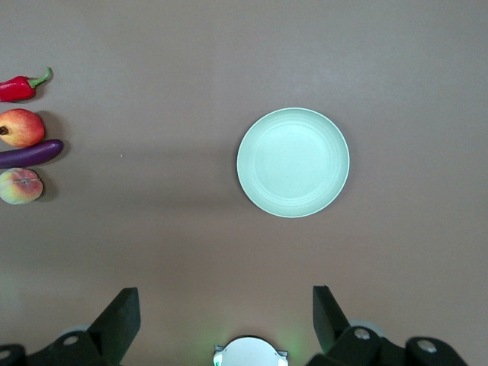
**Would a gripper entering from the right border of the photo reach the fruit at column 20, row 126 sooner than one entering from the left border?**
No

**To hold on to the red chili at column 19, row 88 with a single half-width crop, which side should I cut away, right or left?**
Right

